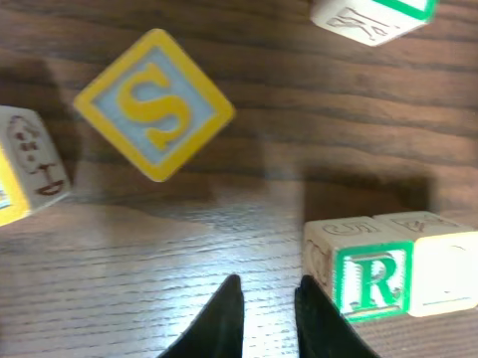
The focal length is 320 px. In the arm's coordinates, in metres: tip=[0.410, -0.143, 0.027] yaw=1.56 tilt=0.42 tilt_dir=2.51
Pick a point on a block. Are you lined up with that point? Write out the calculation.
Block: at (152, 103)
Spot straight below the gripper: (243, 254)
Gap right in the image ≈ -0.030 m
Gap up in the image ≈ 0.054 m
Image right, in the arm's axes = (cos(yaw), sin(yaw)) = (cos(1.56), sin(1.56)) = (0.011, 1.000)
Image up, in the arm's axes = (-sin(yaw), cos(yaw)) = (-1.000, 0.011)
Move = gap right × image right + gap up × image up = -0.030 × (0.011, 1.000) + 0.054 × (-1.000, 0.011) = (-0.054, -0.029) m
New position = tip + move = (0.410, -0.143) + (-0.054, -0.029) = (0.356, -0.172) m
Distance to move = √((-0.054)² + (-0.029)²) = 0.061 m
Lined up (within 0.02 m)? 0.061 ≥ 0.02, so no
